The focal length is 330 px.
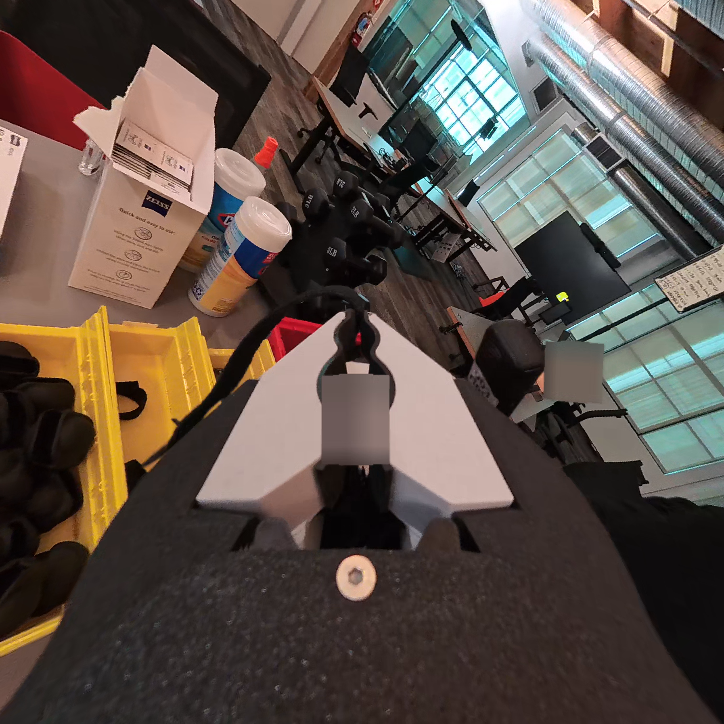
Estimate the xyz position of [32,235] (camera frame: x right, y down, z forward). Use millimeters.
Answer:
(-458, -179, 443)

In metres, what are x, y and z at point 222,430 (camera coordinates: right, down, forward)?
(-0.034, 0.016, 0.080)

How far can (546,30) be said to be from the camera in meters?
4.401

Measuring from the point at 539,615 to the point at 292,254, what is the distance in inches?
32.41

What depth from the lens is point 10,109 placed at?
27.89 inches

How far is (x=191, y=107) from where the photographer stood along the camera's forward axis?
490mm

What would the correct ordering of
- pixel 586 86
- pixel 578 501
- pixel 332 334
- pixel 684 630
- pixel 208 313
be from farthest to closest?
pixel 586 86 → pixel 208 313 → pixel 684 630 → pixel 332 334 → pixel 578 501

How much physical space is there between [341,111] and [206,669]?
3482mm

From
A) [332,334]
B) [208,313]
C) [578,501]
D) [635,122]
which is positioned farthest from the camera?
[635,122]

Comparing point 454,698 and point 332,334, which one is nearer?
point 454,698

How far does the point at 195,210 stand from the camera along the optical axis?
35.5cm

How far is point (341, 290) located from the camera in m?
0.147

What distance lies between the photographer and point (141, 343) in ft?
1.471

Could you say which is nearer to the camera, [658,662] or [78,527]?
[658,662]

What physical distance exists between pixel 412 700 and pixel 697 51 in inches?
190.49

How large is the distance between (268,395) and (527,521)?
0.067 m

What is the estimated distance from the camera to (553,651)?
0.044m

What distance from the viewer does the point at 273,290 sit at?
71.6 cm

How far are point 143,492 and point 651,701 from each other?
8.4 centimetres

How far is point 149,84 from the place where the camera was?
456mm

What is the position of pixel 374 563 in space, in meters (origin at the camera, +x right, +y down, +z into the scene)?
(0.002, 0.032, 0.053)

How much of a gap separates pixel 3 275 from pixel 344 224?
20.42 inches
